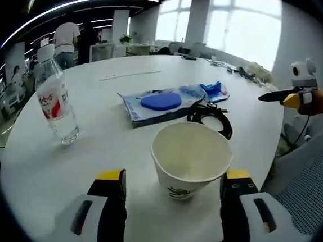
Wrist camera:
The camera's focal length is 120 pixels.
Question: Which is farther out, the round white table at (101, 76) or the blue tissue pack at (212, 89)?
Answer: The round white table.

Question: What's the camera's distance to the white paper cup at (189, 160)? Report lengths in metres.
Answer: 0.140 metres.

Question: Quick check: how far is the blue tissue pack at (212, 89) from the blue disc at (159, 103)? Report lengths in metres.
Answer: 0.209 metres.

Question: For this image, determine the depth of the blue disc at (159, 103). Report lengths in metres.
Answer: 0.283 metres.

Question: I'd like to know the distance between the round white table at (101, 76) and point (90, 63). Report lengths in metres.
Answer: 0.456 metres.

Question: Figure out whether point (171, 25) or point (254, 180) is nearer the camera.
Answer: Point (254, 180).

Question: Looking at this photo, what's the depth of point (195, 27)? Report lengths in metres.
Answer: 2.248 metres.

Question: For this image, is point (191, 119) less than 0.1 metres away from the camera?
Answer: No.

